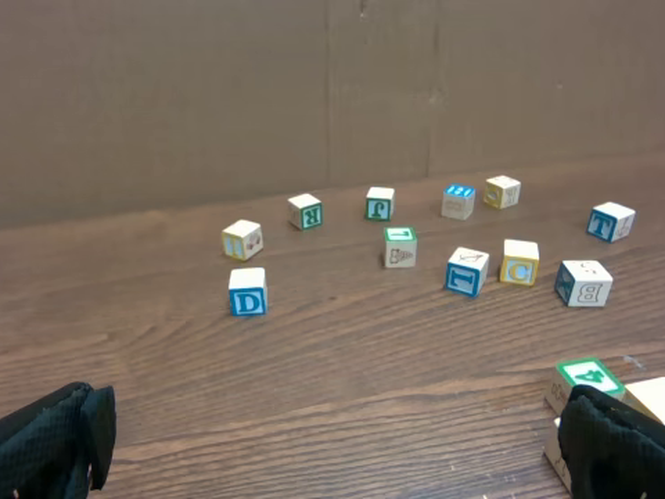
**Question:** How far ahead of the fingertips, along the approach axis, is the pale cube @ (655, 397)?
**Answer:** 0.127 m

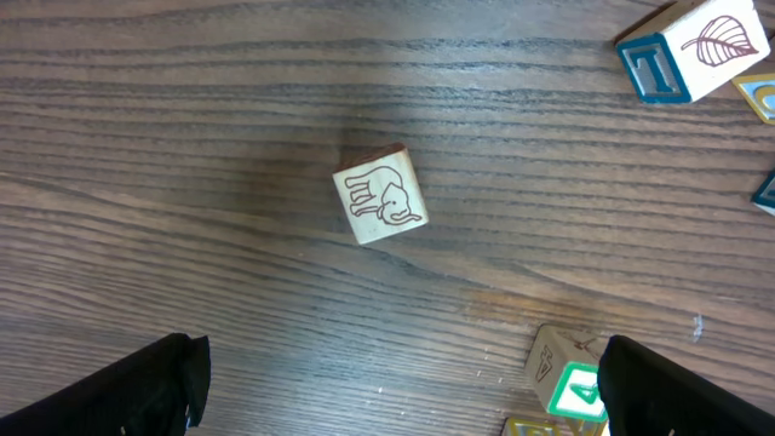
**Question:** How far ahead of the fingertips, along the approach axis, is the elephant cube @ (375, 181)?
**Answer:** 0.069 m

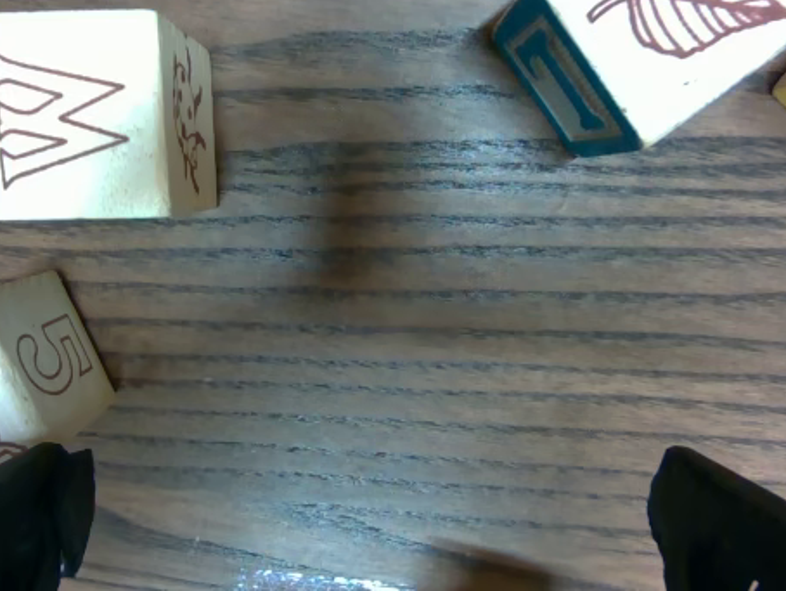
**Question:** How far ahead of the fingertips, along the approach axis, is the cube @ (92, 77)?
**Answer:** 0.016 m

